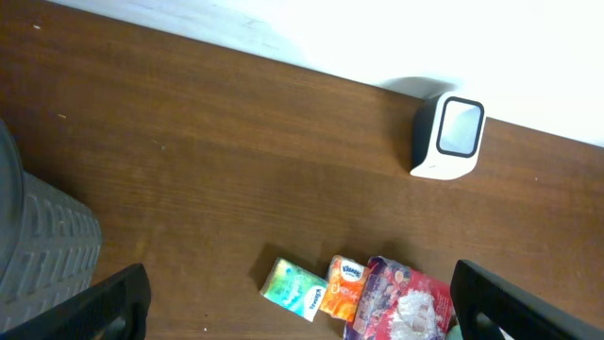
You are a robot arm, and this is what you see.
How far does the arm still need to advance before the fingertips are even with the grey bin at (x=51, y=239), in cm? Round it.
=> 11cm
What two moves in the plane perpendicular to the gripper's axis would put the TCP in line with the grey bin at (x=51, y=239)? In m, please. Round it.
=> Left by 0.18m; down by 0.07m
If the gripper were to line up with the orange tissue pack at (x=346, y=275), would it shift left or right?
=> Right
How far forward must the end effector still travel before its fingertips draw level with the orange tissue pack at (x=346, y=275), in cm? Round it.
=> 25cm
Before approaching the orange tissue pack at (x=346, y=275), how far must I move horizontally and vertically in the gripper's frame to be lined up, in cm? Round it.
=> Right by 6cm; down by 24cm
